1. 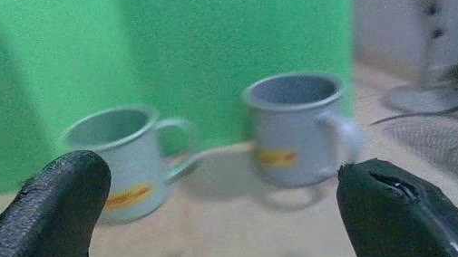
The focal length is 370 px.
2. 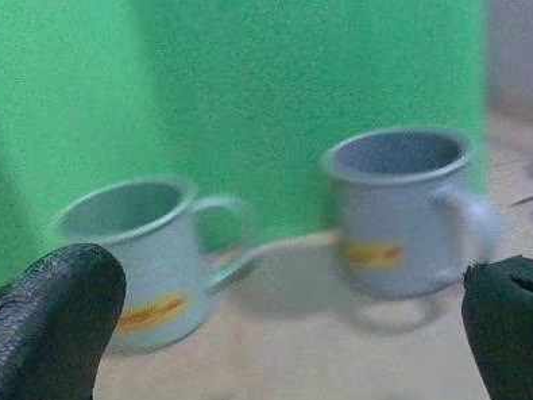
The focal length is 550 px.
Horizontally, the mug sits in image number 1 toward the right.
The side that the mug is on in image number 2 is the right.
